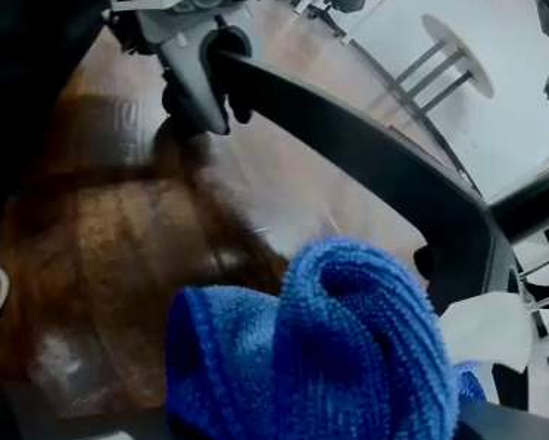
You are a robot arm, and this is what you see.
Find the distance between point (x=464, y=105) and the camera. -> It's 171.8 cm away.
Is it the case that point (x=261, y=168) is closer to the camera than point (x=423, y=108)? -> Yes.
distance point (x=492, y=177) and point (x=423, y=108) -> Looks like 105.8 cm.
What distance is point (x=184, y=286) from the camera at? -> Roughly 17.2 cm.
